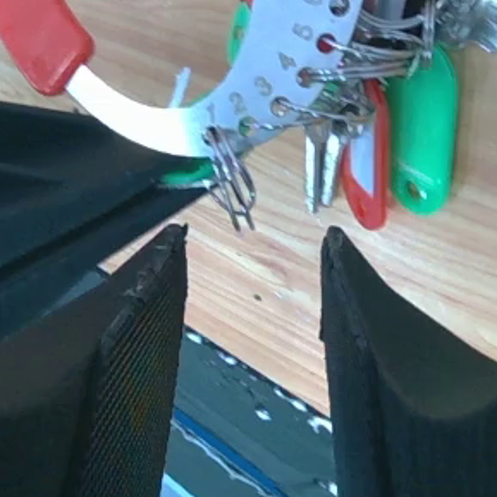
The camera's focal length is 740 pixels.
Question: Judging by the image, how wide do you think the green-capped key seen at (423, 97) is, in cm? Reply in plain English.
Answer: Side to side, the width of the green-capped key seen at (423, 97) is about 1.6 cm.

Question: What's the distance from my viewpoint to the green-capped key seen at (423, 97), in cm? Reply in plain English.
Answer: In this image, the depth of the green-capped key seen at (423, 97) is roughly 17.6 cm.

